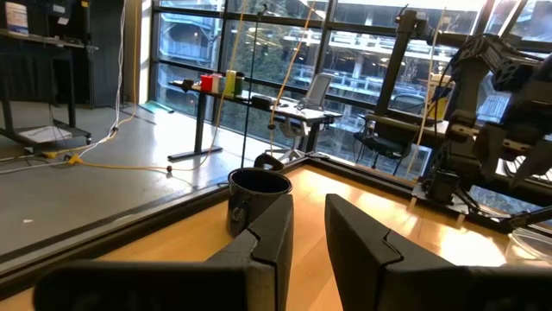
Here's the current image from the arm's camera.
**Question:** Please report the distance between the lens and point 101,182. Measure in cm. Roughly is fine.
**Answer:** Roughly 216 cm.

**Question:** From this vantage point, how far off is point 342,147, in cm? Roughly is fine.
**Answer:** 327 cm.

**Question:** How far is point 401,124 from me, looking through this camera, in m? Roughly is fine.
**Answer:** About 1.05 m from the camera.

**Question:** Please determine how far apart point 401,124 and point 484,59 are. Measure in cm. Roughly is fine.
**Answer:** That's roughly 42 cm.

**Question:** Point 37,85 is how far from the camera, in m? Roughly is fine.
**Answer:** Roughly 3.17 m.

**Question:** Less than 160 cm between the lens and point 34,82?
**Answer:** no

